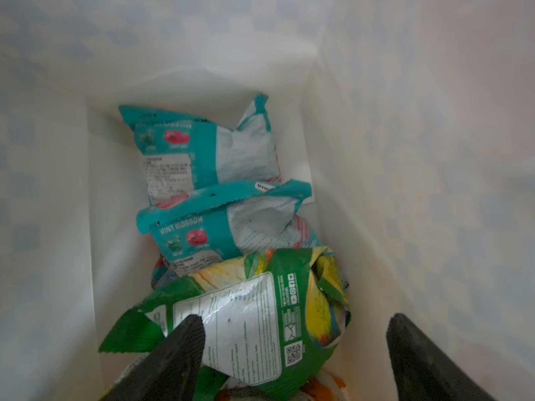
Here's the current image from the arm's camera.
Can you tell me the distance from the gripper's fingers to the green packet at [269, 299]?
42 millimetres

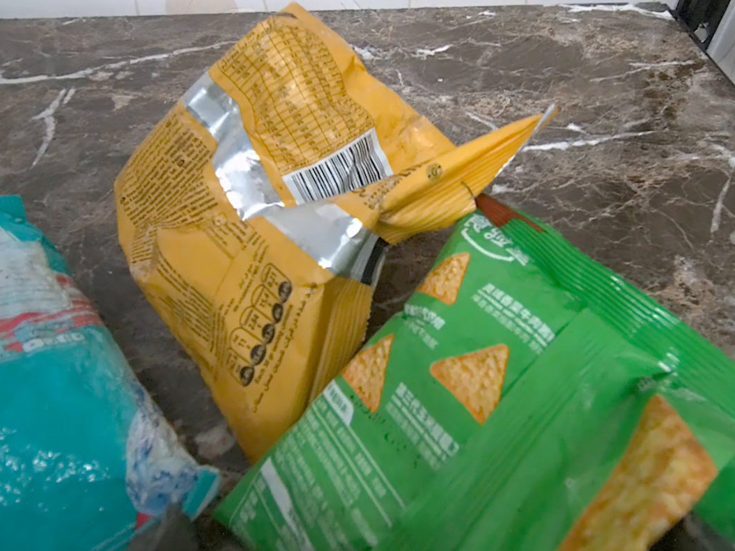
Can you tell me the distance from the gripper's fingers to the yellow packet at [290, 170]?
107 millimetres

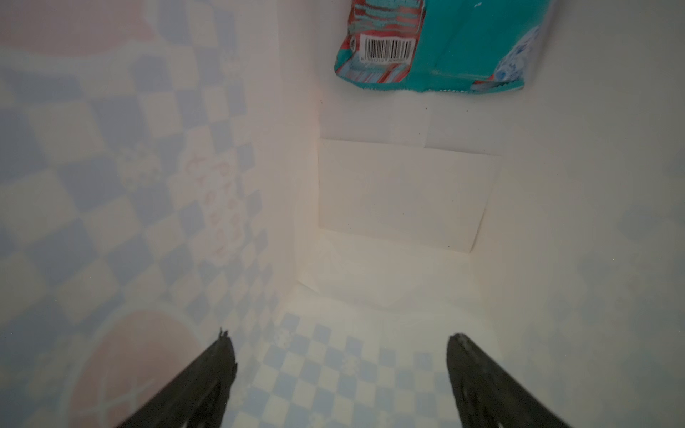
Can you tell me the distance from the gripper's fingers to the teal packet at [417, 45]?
177 millimetres

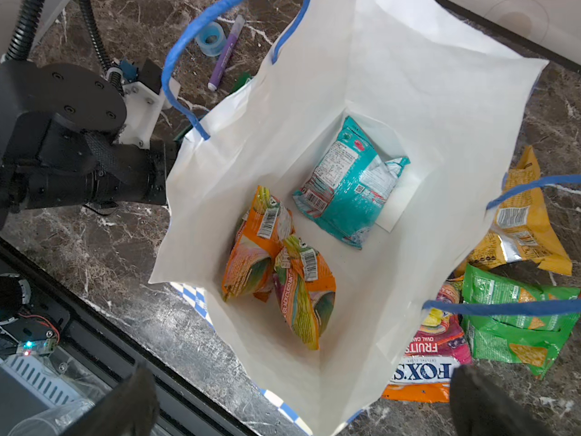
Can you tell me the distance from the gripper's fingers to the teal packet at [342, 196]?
357 millimetres

